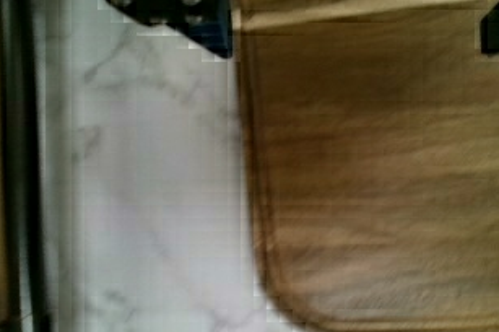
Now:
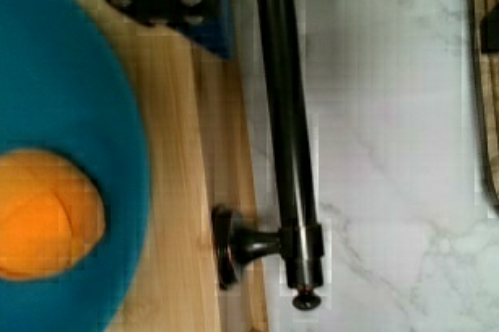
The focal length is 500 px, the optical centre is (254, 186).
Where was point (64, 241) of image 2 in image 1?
out of view
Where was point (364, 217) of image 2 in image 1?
[148, 307]
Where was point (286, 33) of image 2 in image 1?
[29, 125]
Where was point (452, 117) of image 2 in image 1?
[230, 208]
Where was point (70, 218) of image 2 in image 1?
out of view
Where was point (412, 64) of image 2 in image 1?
[194, 157]
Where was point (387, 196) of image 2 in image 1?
[170, 285]
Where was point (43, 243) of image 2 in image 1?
out of view
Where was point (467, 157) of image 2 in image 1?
[243, 246]
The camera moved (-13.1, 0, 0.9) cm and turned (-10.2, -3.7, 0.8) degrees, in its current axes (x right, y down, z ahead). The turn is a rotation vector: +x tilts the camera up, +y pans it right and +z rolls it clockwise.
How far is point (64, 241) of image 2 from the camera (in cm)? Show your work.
Match in image 1: out of view, so can't triangulate
Depth by eye ≈ 21.5 cm
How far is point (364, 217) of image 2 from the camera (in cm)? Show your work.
Match in image 1: (148, 307)
Lens distortion: small
Corrected for the turn = (148, 307) rotated by (10.2, 3.7, -0.8) degrees = (185, 216)
Parallax in x = 185 − 364 = -179 px
Pixels from centre = 185 − 254 = -69 px
Depth = (focal length × move right − pixels from centre × move ahead) ÷ parallax = (500 × (-13.1) − (-69) × 0.9) ÷ (-179) = (-6550 − (-62.1)) ÷ (-179) = -6487.9 ÷ (-179) = 36.2 cm
